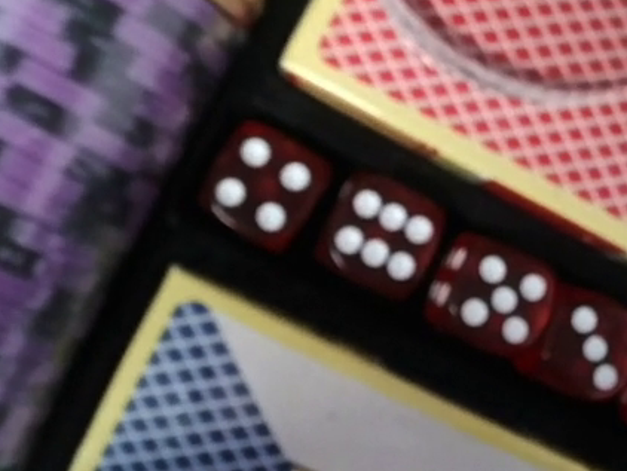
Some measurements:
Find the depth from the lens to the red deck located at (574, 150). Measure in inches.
4.2 inches
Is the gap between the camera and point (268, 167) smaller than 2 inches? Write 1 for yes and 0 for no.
0
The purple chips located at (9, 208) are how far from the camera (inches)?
3.5 inches
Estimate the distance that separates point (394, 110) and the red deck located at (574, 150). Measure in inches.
1.1 inches
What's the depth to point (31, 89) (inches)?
3.4 inches
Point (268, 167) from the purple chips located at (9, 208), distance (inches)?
1.5 inches
